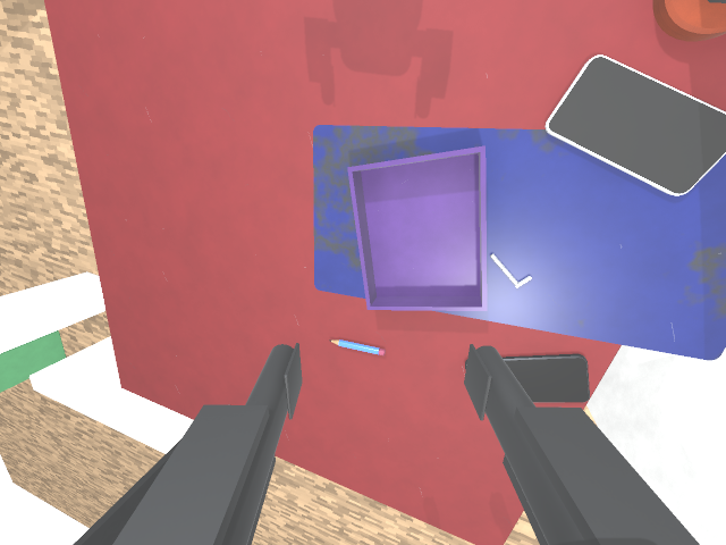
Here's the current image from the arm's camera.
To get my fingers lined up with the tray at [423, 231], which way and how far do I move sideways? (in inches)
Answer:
Maybe 2.8 inches to the right.
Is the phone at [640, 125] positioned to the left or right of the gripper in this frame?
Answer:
Confirmed: right.
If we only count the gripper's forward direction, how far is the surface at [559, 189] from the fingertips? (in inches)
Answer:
9.3 inches or so.
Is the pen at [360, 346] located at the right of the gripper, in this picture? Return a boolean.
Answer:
false
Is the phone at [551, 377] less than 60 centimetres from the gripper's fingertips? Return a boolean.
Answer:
true
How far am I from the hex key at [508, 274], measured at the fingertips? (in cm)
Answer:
I'd put it at 30.3 centimetres.
